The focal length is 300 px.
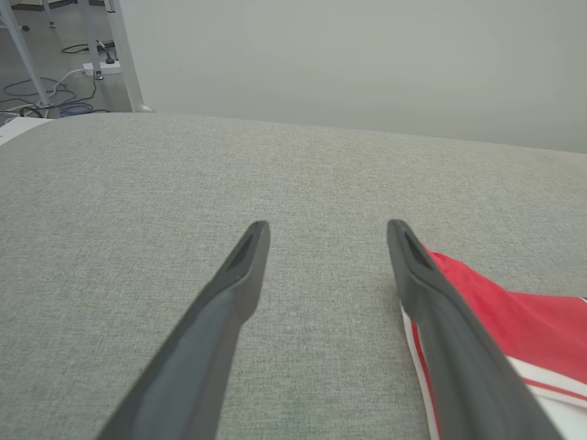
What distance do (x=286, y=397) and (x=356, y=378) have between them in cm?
4.1

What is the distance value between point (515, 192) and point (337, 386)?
294 millimetres

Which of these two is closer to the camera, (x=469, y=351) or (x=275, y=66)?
(x=469, y=351)

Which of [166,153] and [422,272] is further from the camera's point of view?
[166,153]

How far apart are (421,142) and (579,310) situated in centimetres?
27.5

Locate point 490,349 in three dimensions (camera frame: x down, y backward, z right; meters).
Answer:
(0.027, -0.060, 0.041)

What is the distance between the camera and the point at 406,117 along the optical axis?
621mm

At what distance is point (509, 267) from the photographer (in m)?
0.231

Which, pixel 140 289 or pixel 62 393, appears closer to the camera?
pixel 62 393

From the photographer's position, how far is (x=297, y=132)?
0.389 metres

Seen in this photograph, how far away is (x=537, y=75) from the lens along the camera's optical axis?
1.737ft

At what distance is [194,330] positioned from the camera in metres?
0.067

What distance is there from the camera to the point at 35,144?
1.124 ft

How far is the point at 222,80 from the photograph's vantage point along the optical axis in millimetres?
610

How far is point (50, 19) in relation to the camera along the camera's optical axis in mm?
1972

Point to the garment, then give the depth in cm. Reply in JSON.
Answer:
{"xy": [568, 330], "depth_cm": 18.9}

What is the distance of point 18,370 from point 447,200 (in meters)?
0.346

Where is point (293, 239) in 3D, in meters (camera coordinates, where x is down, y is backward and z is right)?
(0.015, -0.241, 0.001)
